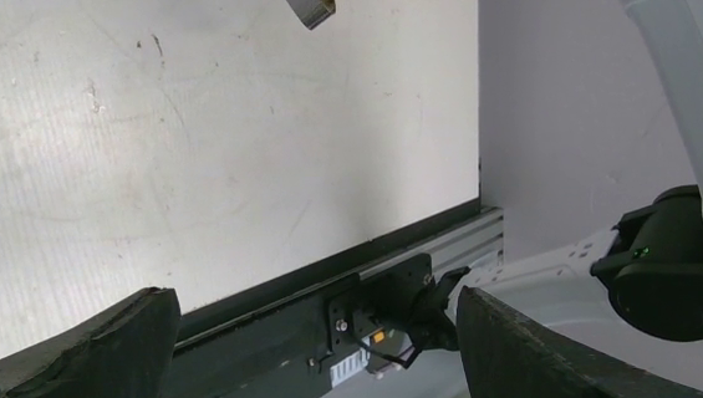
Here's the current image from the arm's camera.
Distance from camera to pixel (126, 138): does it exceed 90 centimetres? no
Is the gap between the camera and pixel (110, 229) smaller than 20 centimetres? no
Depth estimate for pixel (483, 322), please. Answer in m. around 0.13 metres
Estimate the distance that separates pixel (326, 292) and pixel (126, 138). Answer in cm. around 29 centimetres
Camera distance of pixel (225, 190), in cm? around 50 centimetres
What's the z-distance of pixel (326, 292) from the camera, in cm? around 61 centimetres
